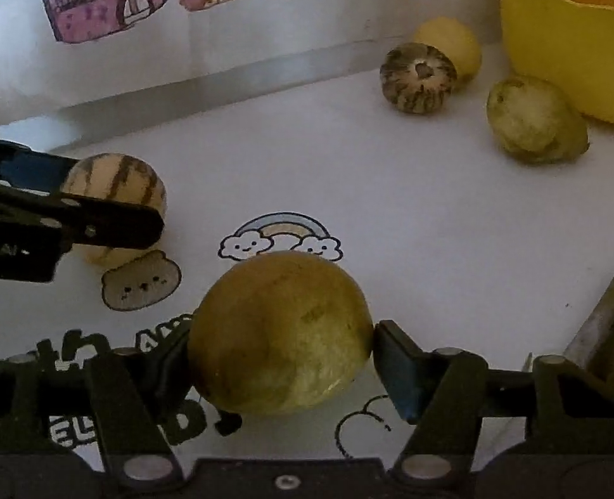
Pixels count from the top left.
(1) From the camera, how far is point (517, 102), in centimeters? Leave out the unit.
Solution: 24.8
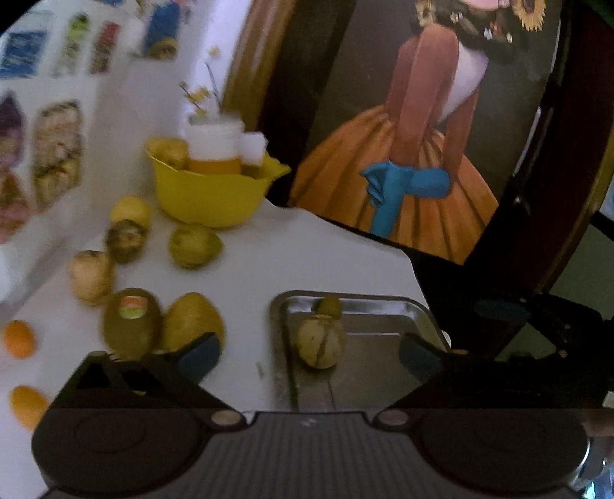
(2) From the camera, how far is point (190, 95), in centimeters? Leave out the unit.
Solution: 34.6
